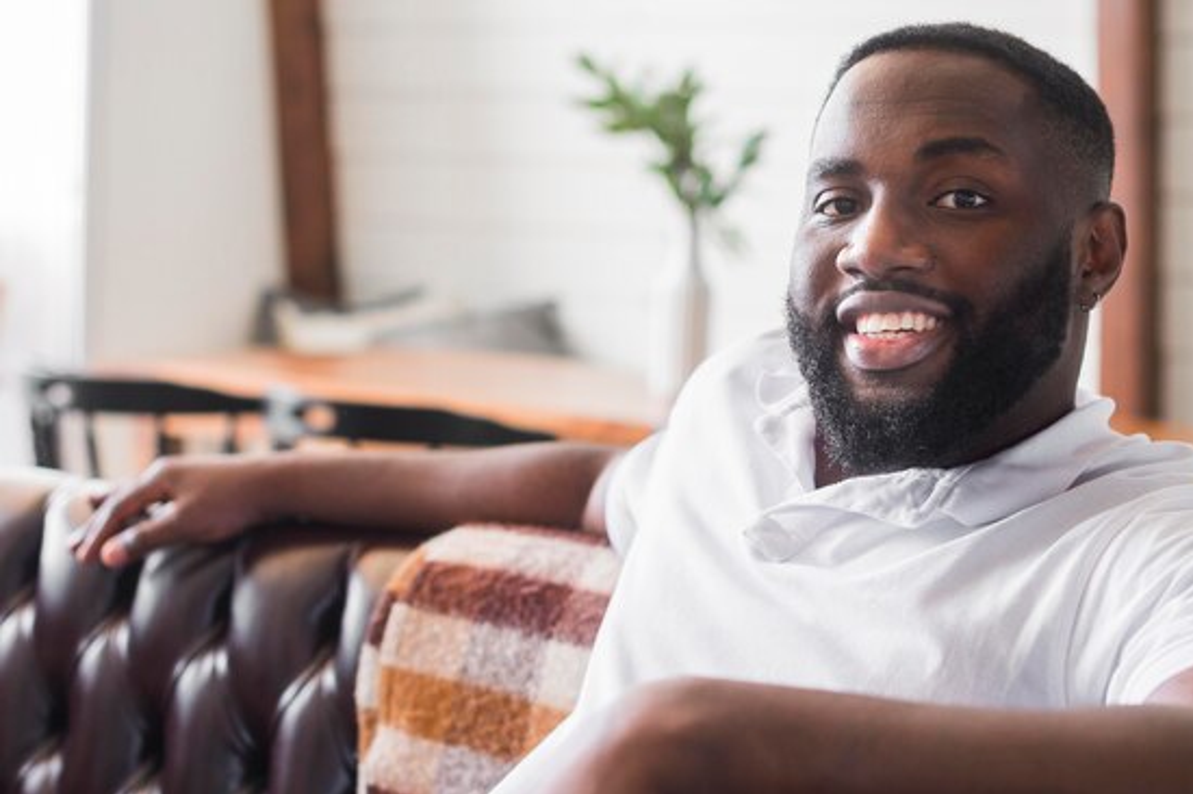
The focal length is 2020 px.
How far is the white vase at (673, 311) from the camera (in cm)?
358.4
